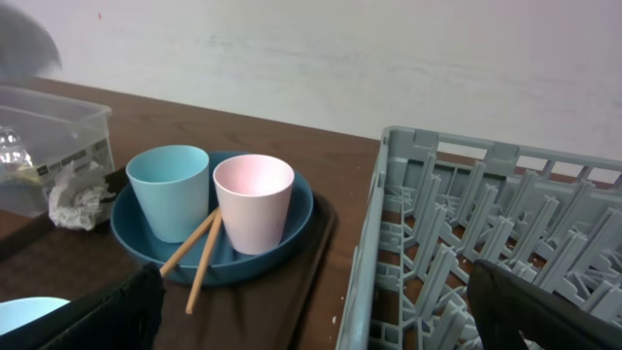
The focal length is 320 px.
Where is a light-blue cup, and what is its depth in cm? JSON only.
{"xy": [167, 170], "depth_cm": 33.2}
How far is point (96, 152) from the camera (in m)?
0.386
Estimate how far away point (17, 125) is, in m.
0.464
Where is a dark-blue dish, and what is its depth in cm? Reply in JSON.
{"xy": [234, 266], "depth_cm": 26.6}
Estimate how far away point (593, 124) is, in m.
0.485
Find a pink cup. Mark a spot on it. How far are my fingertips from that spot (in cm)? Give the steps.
Where the fingertips would meet: at (307, 289), depth ≈ 9.5 cm
Pink cup: at (254, 176), depth ≈ 32.7 cm
Ahead = object depth - fingertip depth = 32.7 - 9.5 = 23.2 cm
Right of the fingertips ≈ -5.6 cm
Down from the fingertips ≈ -3.2 cm
Total distance = √(ahead² + right² + down²) = √(23.2² + (-5.6)² + (-3.2)²) = 24.1 cm
